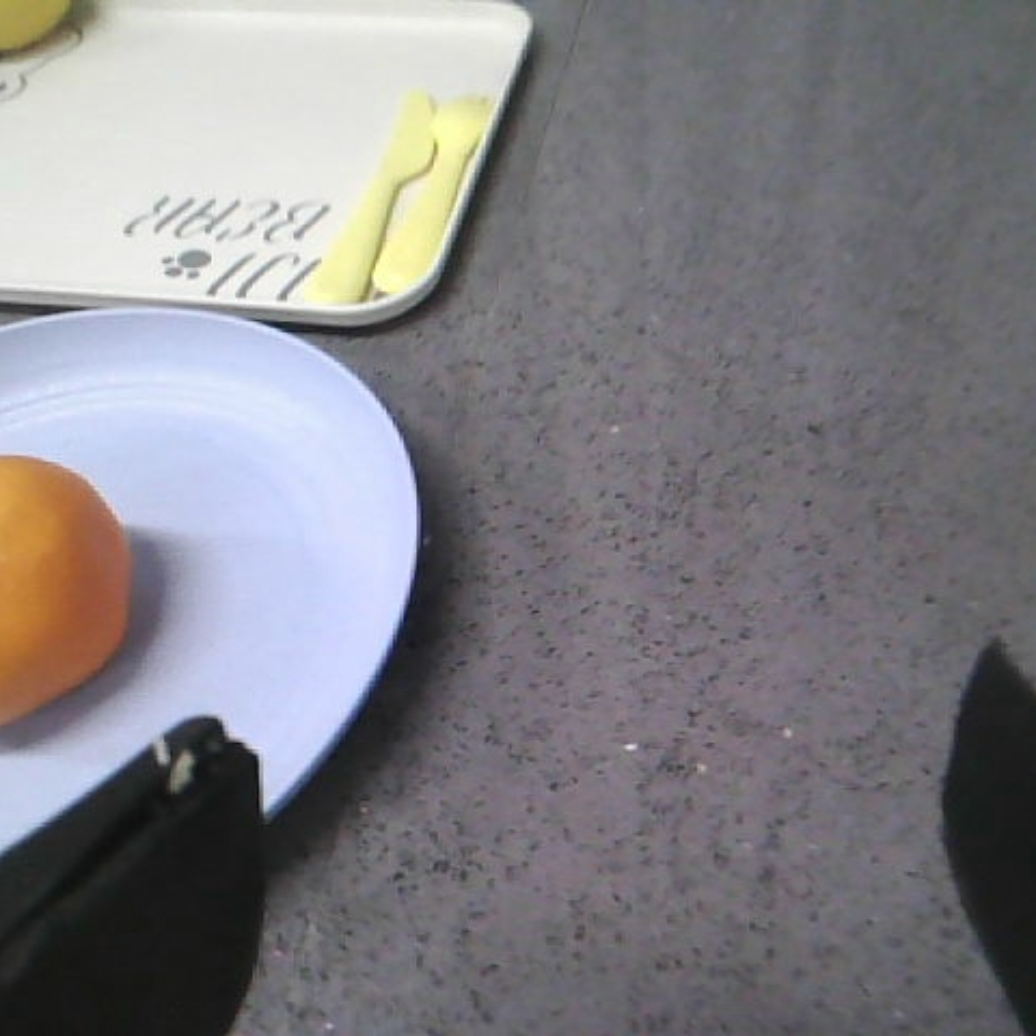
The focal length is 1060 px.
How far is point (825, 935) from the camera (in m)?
0.250
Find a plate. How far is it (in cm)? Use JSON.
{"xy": [251, 469], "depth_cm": 35.2}
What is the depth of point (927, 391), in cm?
36.6
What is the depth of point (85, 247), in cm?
44.4
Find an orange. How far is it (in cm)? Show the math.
Location: (7, 549)
Edges: (10, 456), (10, 719)
Apparent size = 719 − 456 = 263 px
True size ≈ 6.9 cm
Distance from the camera = focal length × true size ÷ apparent size = 1060 × 6.9 ÷ 263 = 27.8 cm
